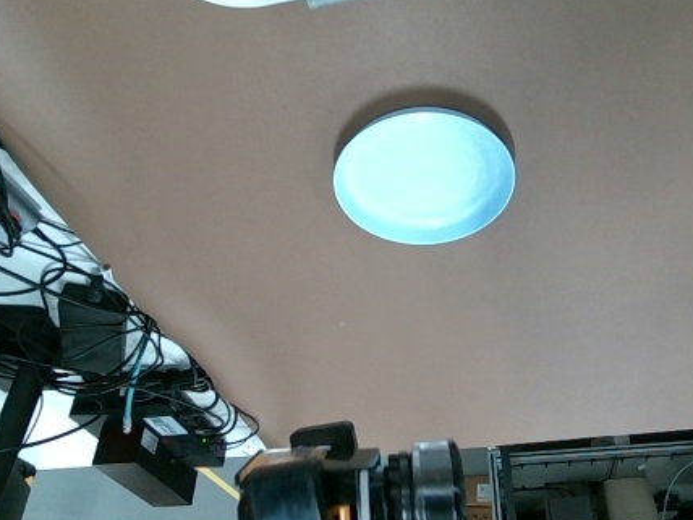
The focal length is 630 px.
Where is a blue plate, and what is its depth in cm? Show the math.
Pixel: (423, 177)
Endpoints: (334, 176), (515, 176)
Apparent span = 515 - 334 = 181 px
Physical span ≈ 18.8 cm
Distance = focal length × physical span / apparent span = 630 × 18.8 / 181 = 65.4 cm
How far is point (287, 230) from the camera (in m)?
0.740
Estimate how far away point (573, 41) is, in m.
0.536
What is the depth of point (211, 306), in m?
0.872
